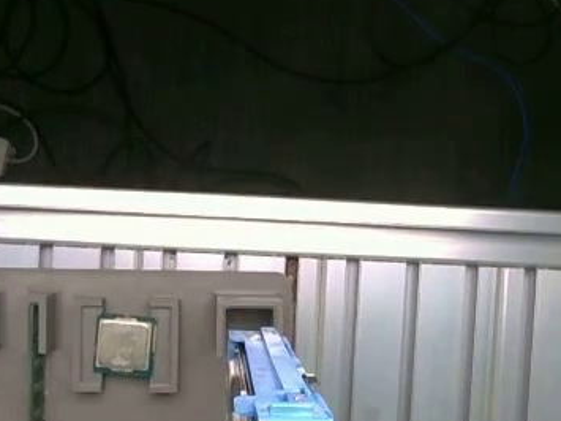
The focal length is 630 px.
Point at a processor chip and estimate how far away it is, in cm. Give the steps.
Position in the image: (124, 352)
Opposite edges: (97, 346), (154, 346)
Span in the image = 154 - 97 = 57 px
Real span ≈ 3.5 cm
Depth = focal length * real span / span in the image = 630 * 3.5 / 57 = 38.7 cm
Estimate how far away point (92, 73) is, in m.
1.199
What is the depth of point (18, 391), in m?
0.392
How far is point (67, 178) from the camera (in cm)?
120.8
